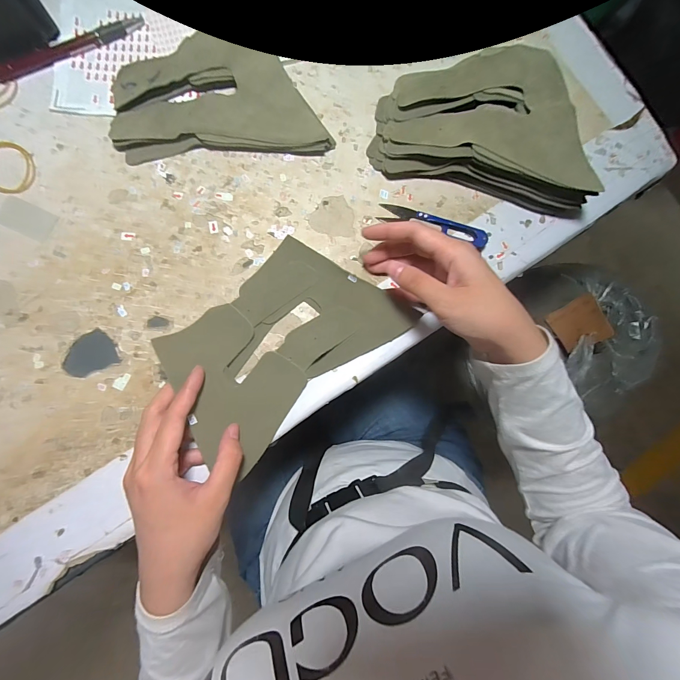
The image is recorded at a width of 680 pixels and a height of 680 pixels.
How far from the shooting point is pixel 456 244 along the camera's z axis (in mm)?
244

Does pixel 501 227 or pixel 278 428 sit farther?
pixel 501 227

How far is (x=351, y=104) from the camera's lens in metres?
0.328

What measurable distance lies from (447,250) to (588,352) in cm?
42.0

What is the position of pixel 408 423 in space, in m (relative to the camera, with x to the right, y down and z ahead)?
(0.096, 0.117, 0.465)

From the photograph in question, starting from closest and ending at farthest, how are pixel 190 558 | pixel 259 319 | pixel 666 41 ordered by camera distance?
pixel 190 558, pixel 259 319, pixel 666 41

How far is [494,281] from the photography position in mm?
236

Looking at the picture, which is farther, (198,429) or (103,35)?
(103,35)

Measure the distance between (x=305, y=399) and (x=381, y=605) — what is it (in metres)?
0.155

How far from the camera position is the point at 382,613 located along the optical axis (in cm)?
17.2

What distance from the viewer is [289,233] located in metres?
0.308

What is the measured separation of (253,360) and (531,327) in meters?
0.221

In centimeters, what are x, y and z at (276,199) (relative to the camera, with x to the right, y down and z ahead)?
(-6.0, -13.1, 31.2)

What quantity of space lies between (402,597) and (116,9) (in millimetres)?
530

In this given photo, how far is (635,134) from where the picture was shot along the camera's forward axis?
0.349 m

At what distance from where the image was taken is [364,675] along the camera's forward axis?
15.3cm

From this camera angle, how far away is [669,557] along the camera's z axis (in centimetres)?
20.2

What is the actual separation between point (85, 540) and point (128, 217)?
26.8 cm

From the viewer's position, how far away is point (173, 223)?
0.301 metres

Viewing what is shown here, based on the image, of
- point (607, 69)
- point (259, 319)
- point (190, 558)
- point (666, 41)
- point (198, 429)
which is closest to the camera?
point (190, 558)

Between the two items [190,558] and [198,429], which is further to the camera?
[198,429]

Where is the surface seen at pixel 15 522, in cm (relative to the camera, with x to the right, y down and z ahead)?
(-25.0, 14.1, 25.7)

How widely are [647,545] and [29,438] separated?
45.5 cm
